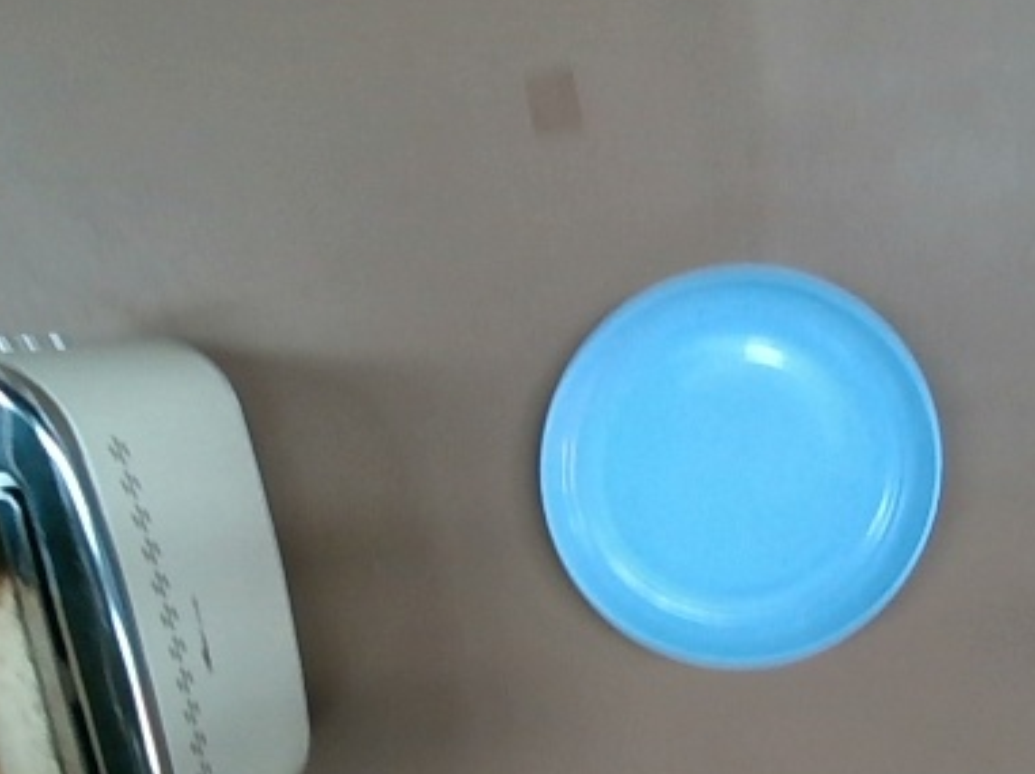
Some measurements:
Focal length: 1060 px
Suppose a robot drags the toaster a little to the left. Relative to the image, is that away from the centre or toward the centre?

Away from the centre

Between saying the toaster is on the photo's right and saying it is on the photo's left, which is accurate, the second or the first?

The second

